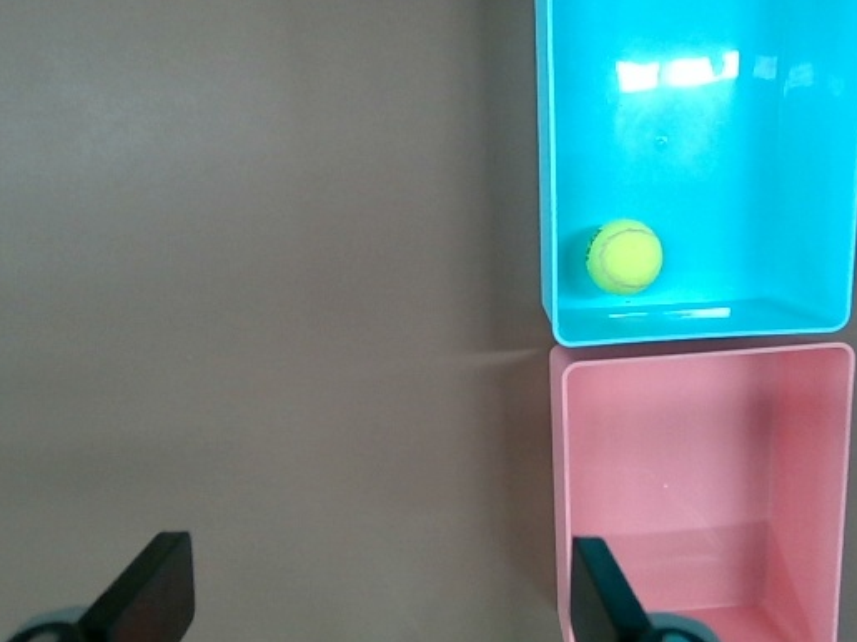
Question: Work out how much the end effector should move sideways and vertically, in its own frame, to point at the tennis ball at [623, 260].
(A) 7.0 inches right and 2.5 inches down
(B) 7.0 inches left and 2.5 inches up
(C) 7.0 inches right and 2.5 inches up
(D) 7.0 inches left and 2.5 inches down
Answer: C

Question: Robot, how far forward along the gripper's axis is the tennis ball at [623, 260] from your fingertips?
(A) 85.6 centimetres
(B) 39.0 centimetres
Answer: B

